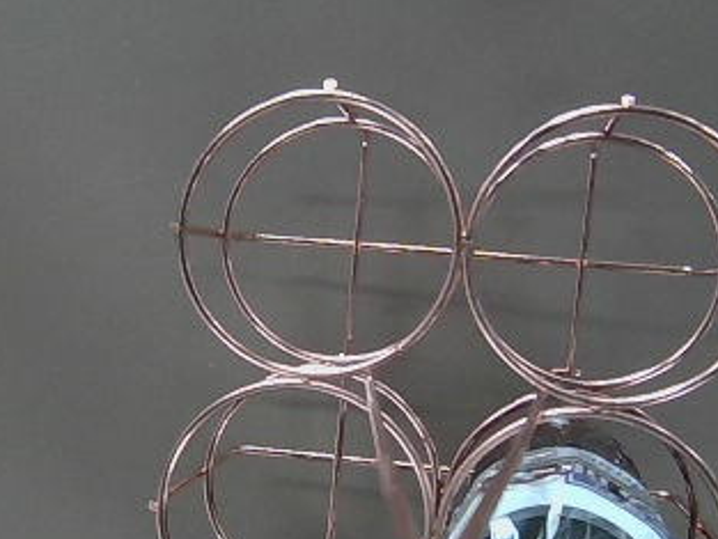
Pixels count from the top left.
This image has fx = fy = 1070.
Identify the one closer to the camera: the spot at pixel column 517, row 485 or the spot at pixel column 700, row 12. the spot at pixel column 517, row 485
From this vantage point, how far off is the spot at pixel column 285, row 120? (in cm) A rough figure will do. 45 centimeters
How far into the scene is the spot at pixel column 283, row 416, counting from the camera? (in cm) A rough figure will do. 45 centimeters
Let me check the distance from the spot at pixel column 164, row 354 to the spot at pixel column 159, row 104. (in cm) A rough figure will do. 11 centimeters
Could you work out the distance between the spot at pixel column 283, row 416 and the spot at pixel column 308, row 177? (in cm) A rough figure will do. 10 centimeters
